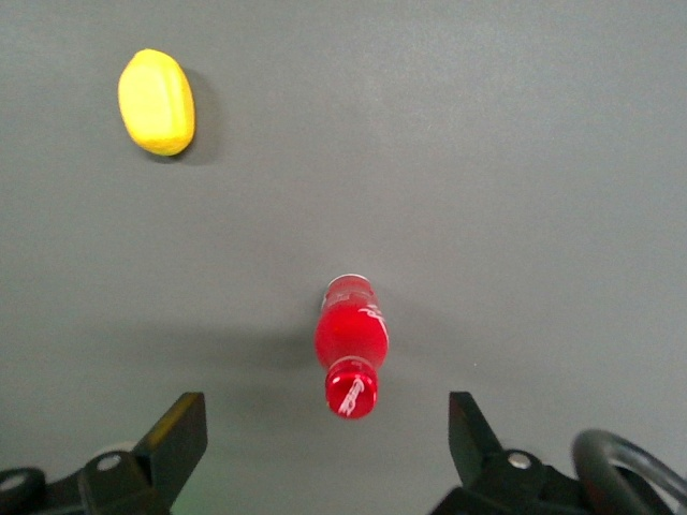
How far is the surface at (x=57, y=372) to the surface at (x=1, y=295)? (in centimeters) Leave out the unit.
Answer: 8.8
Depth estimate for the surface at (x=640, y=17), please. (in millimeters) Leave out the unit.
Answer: 355
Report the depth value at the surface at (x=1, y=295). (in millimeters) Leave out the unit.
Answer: 382
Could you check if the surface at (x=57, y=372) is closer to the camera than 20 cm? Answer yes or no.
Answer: no
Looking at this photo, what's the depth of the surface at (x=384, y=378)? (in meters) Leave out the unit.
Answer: 0.402
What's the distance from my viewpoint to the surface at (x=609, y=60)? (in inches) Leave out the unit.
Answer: 14.2
